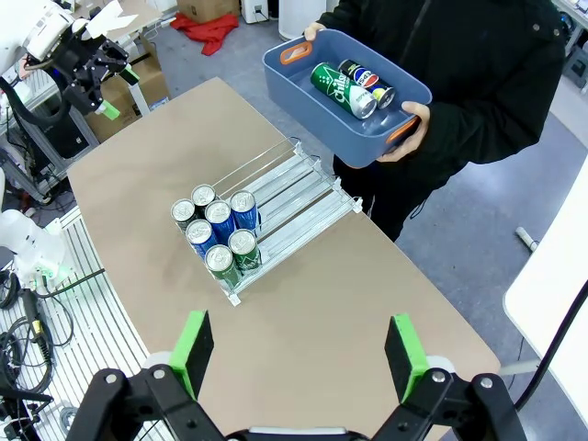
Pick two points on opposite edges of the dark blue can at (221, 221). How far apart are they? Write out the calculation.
Physical size: about 4.5 cm
Edges: (212, 227), (232, 216)
Apparent size = sqrt((232 - 212)^2 + (227 - 216)^2) = 23 px
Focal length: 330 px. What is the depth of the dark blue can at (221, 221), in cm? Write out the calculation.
Depth = focal length * physical size / apparent size = 330 * 4.5 / 23 = 64.6 cm
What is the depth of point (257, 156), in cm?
86.9
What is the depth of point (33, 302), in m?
0.77
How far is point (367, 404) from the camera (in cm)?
59.9
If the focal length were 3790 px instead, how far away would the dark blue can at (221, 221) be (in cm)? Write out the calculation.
Depth = focal length * physical size / apparent size = 3790 * 4.5 / 23 = 741.5 cm
